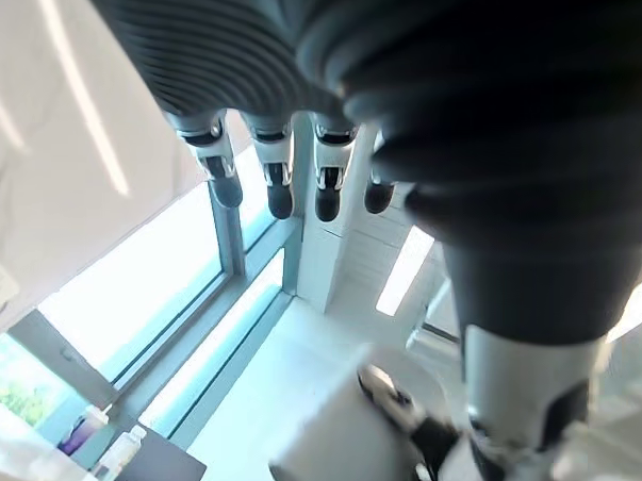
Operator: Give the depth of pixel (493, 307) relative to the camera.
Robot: approximately 7.8 cm
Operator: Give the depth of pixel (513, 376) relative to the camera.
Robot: approximately 9.1 cm
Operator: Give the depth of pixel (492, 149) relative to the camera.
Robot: approximately 5.6 cm
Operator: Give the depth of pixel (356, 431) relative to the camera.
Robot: approximately 24.5 cm
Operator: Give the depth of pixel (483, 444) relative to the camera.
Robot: approximately 11.8 cm
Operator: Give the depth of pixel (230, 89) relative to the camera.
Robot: approximately 8.9 cm
